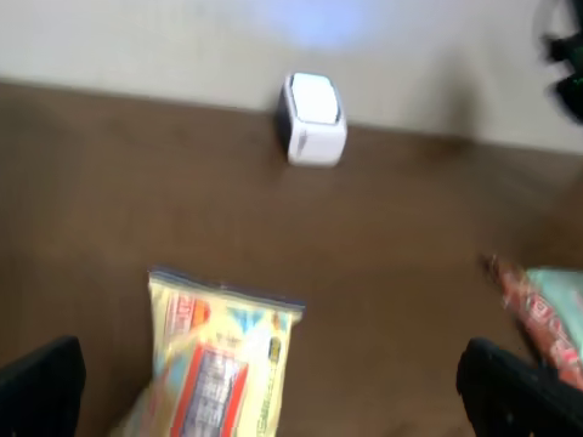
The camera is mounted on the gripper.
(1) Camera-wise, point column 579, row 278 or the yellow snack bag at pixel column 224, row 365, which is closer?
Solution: Should be the yellow snack bag at pixel column 224, row 365.
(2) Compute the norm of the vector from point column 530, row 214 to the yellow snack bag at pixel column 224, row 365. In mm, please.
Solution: roughly 618 millimeters
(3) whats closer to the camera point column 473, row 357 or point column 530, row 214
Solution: Point column 473, row 357 is in front.
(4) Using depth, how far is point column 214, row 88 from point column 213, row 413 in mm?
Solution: Somewhere around 526 millimeters.
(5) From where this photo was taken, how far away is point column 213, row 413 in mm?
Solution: Around 261 millimeters.
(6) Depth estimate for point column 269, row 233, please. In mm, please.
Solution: It's 469 millimeters away.
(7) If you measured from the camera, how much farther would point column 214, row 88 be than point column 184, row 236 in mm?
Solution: By about 221 millimeters.
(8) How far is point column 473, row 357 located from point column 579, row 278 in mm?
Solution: It's about 548 millimeters.
